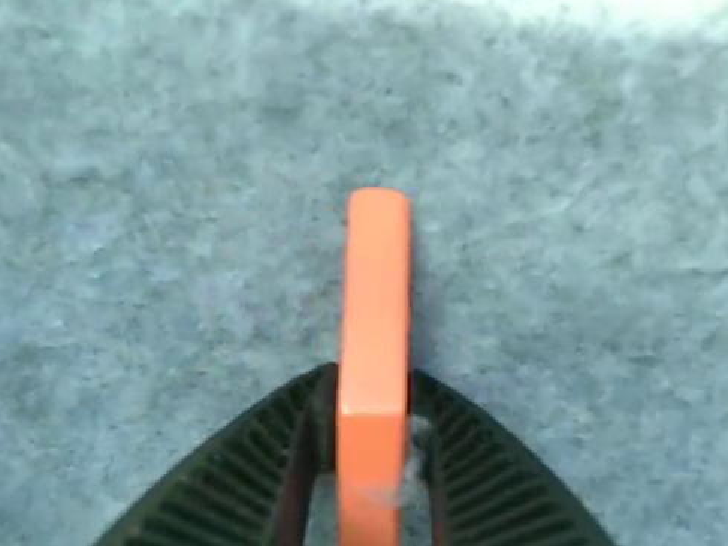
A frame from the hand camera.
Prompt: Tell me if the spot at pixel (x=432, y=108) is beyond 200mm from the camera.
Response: no

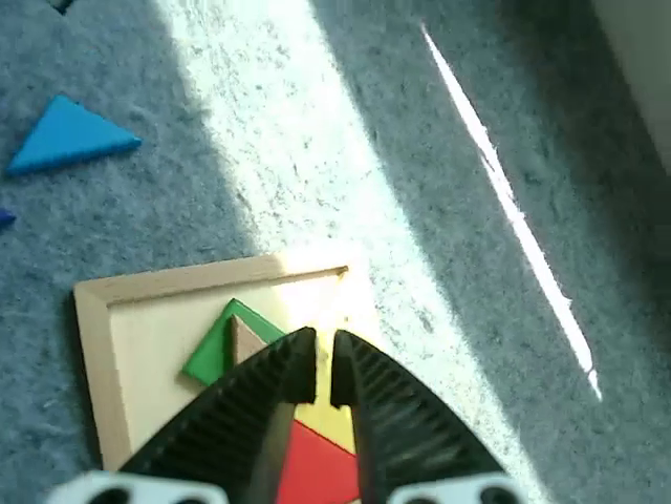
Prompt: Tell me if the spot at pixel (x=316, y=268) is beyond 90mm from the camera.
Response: yes

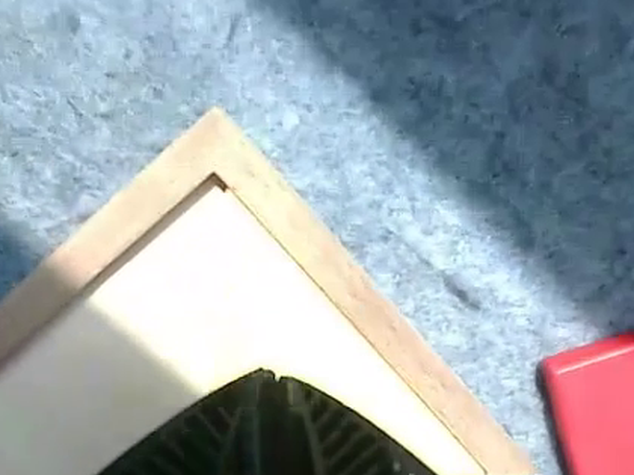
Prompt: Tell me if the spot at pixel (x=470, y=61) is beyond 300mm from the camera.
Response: no

